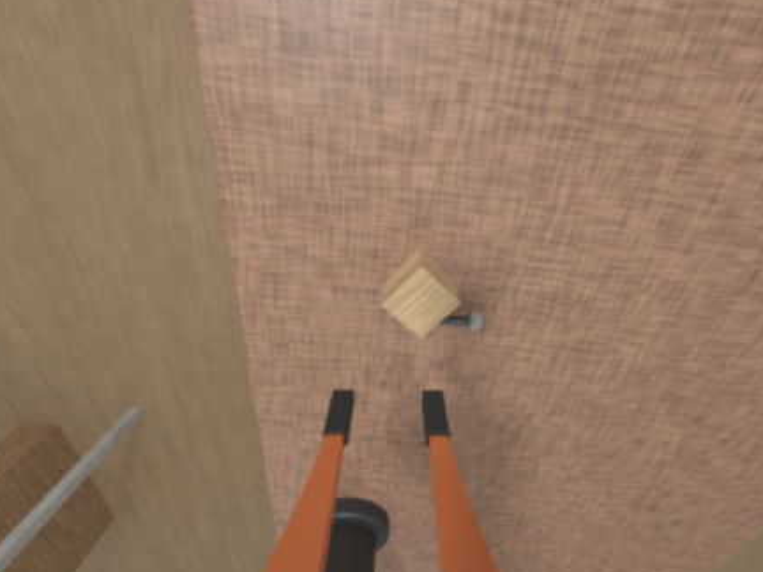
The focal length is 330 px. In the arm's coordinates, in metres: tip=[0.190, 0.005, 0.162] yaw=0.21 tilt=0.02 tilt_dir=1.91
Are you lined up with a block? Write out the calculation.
Block: pixel (419, 293)
Going straight down, the gripper lands at: (391, 303)
Error right in the picture ≈ 0.017 m
Error up in the picture ≈ 0.007 m
Picture right, in the arm's axes = (cos(yaw), sin(yaw)) = (cos(0.21), sin(0.21)) = (0.978, 0.208)
Picture up, in the arm's axes = (-sin(yaw), cos(yaw)) = (-0.208, 0.978)
Move = error right · picture right + error up · picture up = 0.017 · (0.978, 0.208) + 0.007 · (-0.208, 0.978) = (0.015, 0.010) m
Goal = tip + move = (0.190, 0.005) + (0.015, 0.010) = (0.205, 0.015) m
Length of the move = √(0.015² + 0.010²) = 0.018 m
Lined up (within 0.02 m)? 0.018 < 0.02, so yes
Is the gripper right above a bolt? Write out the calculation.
Bolt: pixel (463, 320)
Going straight down, the gripper lands at: (391, 303)
Error right in the picture ≈ 0.052 m
Error up in the picture ≈ -0.026 m
Picture right, in the arm's axes = (cos(yaw), sin(yaw)) = (cos(0.21), sin(0.21)) = (0.978, 0.208)
Picture up, in the arm's axes = (-sin(yaw), cos(yaw)) = (-0.208, 0.978)
Move = error right · picture right + error up · picture up = 0.052 · (0.978, 0.208) + (-0.026) · (-0.208, 0.978) = (0.056, -0.015) m
Goal = tip + move = (0.190, 0.005) + (0.056, -0.015) = (0.246, -0.010) m
Length of the move = √(0.056² + (-0.015)²) = 0.058 m
Lined up (within 0.02 m)? 0.058 ≥ 0.02, so no
